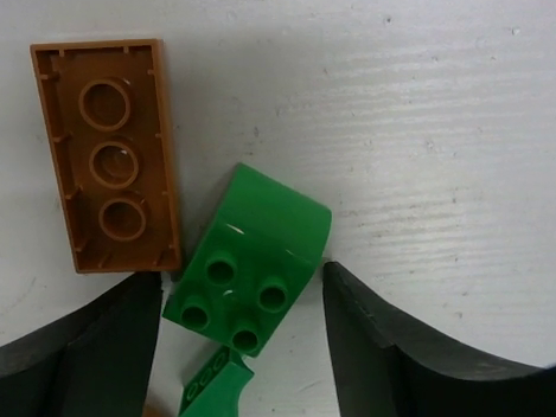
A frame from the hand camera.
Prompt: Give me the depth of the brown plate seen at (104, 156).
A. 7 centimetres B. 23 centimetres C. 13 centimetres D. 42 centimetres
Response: C

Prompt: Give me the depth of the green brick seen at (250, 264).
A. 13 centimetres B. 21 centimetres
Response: A

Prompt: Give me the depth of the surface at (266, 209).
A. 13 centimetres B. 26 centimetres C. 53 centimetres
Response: A

